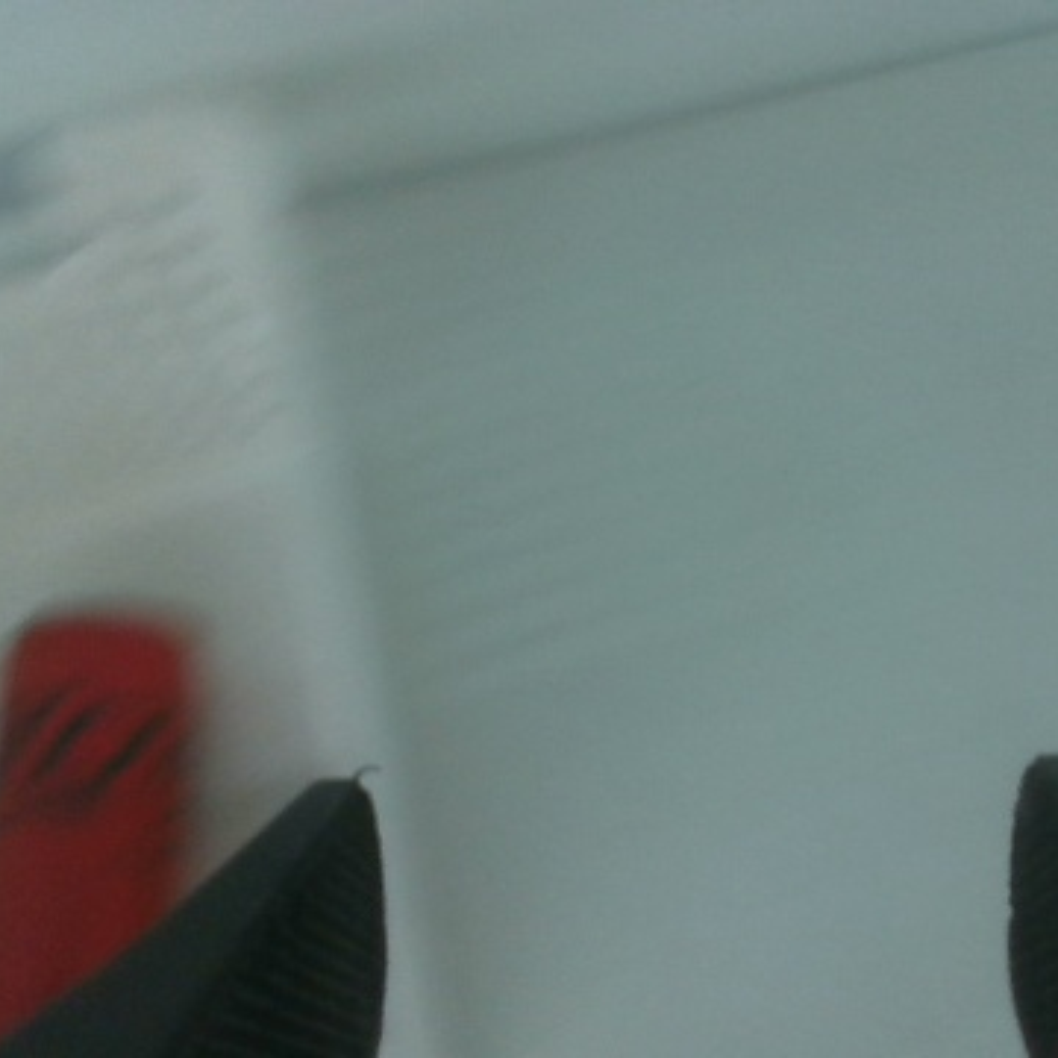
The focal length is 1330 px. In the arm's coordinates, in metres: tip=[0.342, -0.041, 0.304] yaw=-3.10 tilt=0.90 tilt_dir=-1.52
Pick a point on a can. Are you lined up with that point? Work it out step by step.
Can: pixel (80, 794)
Spot straight below the gripper: below the image
Offset right in the image ~ -0.165 m
Offset up in the image ~ 0.091 m
Image right, in the arm's axes = (cos(yaw), sin(yaw)) = (cos(-3.10), sin(-3.10)) = (-0.999, -0.042)
Image up, in the arm's axes = (-sin(yaw), cos(yaw)) = (0.042, -0.999)
Move = offset right * image right + offset up * image up = -0.165 * (-0.999, -0.042) + 0.091 * (0.042, -0.999) = (0.169, -0.084) m
New position = tip + move = (0.342, -0.041) + (0.169, -0.084) = (0.511, -0.125) m
Distance to move = sqrt(0.169**2 + (-0.084)**2) = 0.189 m
Lined up (within 0.02 m)? 0.189 >= 0.02, so no
